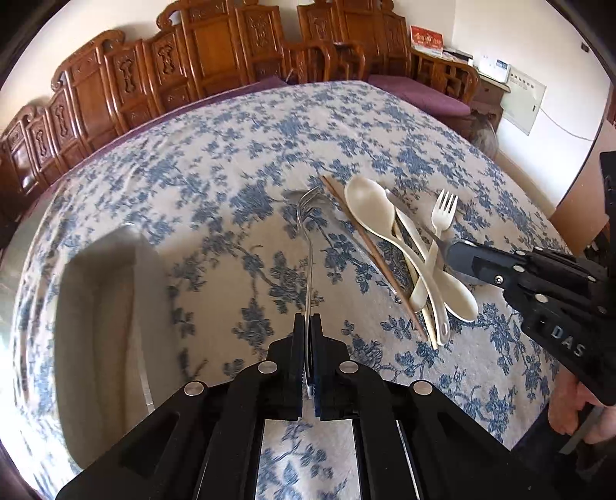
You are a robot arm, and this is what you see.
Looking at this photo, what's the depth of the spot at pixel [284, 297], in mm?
187 mm

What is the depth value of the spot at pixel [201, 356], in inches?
6.3 in

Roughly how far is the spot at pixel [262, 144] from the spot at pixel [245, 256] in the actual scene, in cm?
20.4 cm

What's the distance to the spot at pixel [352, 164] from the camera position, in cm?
28.4 cm

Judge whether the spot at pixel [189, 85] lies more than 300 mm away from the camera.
yes

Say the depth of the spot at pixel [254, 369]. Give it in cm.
7.6 cm

